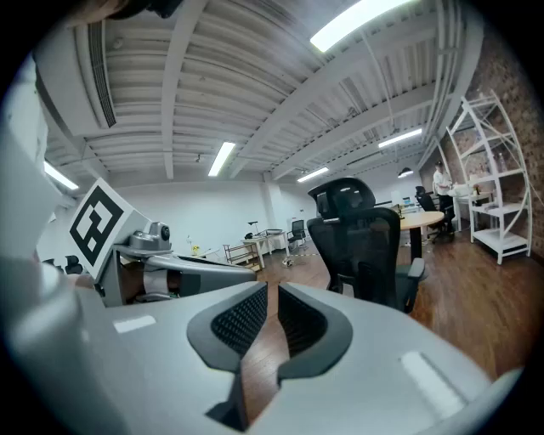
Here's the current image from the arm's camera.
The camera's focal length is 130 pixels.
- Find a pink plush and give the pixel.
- There isn't a pink plush in this view.
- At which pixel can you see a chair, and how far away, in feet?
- 366,246, 1.6 feet
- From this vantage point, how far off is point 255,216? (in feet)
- 14.1 feet
